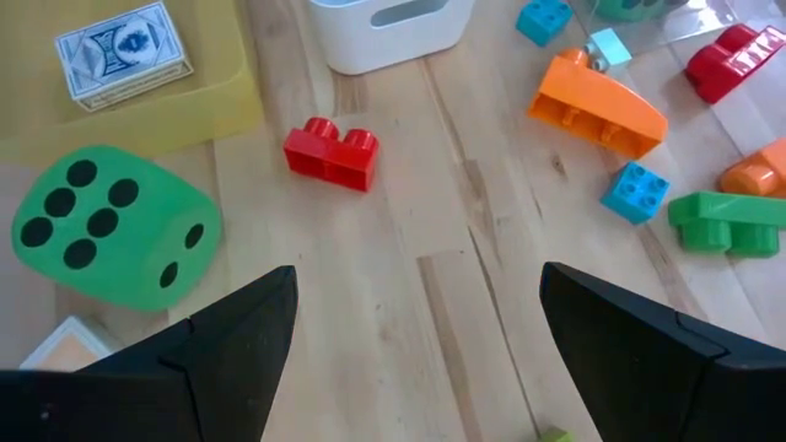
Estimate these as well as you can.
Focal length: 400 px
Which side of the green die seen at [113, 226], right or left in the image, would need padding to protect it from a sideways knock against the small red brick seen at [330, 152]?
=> right
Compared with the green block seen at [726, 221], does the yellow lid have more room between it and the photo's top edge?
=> no
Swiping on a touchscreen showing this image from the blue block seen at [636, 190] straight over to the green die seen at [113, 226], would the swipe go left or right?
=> left
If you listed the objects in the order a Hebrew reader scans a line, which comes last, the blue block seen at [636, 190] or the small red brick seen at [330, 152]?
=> the small red brick
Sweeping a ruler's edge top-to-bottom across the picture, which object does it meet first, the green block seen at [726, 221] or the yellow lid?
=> the yellow lid
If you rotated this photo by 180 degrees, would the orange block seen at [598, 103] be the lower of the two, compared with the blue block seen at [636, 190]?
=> yes
